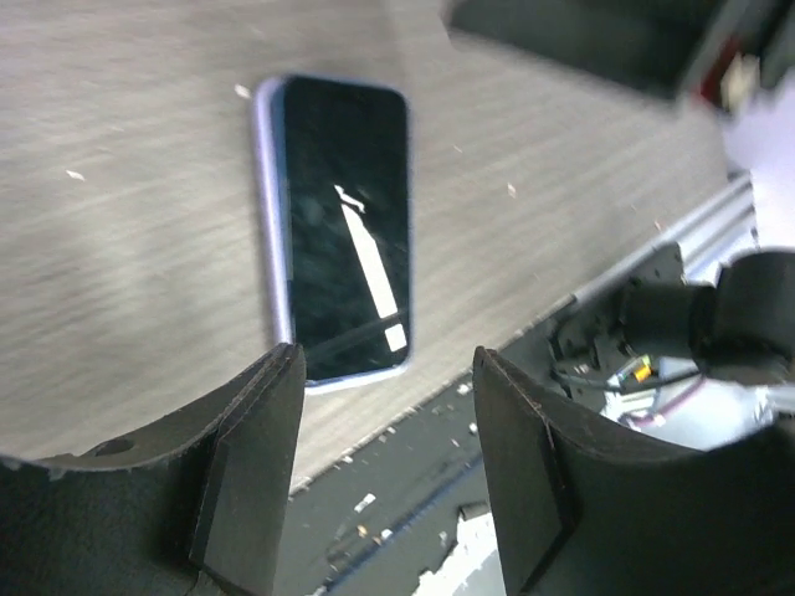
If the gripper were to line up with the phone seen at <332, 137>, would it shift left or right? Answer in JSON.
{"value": "left"}
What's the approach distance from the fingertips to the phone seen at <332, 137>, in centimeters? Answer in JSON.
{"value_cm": 13.3}
